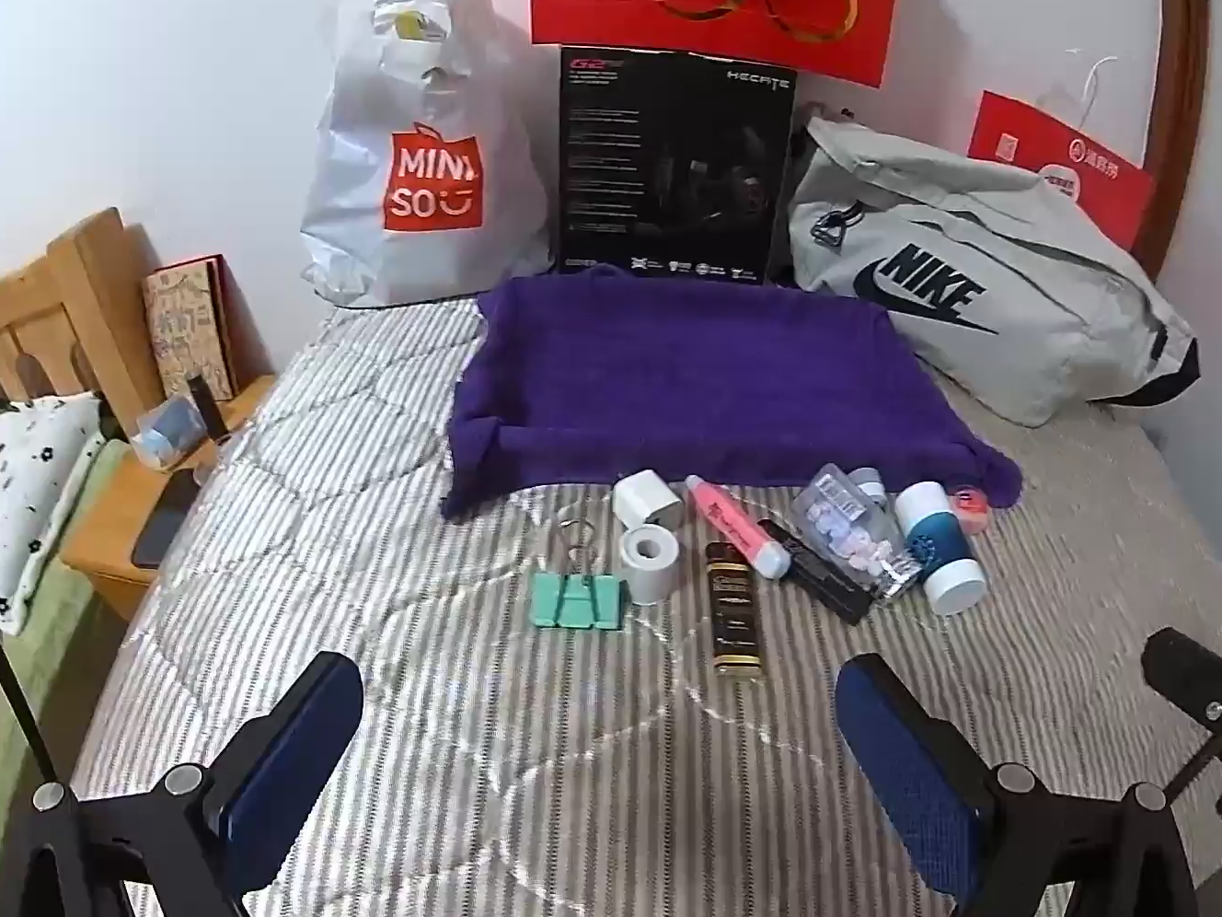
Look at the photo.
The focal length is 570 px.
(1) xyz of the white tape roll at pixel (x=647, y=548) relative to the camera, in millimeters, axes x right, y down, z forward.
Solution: (23, 26, 280)
